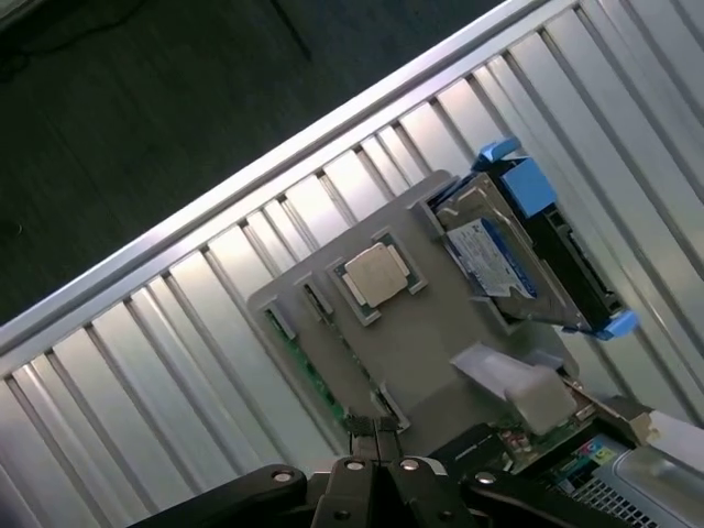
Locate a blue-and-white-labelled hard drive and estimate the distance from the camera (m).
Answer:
(494, 259), 0.283 m

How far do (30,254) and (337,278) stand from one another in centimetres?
121.8

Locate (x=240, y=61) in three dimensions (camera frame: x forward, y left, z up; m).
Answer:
(1.244, 0.320, 0.602)

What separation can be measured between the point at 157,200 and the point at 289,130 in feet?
1.38

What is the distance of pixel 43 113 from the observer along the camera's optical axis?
1.22 meters

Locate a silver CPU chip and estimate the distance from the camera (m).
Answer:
(375, 275), 0.356 m

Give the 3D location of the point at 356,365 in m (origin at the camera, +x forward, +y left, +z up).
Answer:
(0.365, -0.005, -0.081)

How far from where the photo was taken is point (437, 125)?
1.257 feet

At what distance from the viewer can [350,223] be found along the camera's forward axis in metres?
0.38

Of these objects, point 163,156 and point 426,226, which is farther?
point 163,156

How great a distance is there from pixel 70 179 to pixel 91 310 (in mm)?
1055

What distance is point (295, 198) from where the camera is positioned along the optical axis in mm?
378

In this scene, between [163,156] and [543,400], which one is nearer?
[543,400]

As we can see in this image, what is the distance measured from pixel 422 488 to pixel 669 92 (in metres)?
0.46

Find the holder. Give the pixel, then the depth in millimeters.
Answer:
[441, 331], 370 millimeters

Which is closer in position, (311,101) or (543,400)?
(543,400)

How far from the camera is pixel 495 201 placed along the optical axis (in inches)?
9.22

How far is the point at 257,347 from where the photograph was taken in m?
0.37

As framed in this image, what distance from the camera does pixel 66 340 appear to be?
0.37 metres

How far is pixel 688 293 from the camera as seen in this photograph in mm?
386

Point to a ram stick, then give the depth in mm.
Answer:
(305, 365), 350 mm
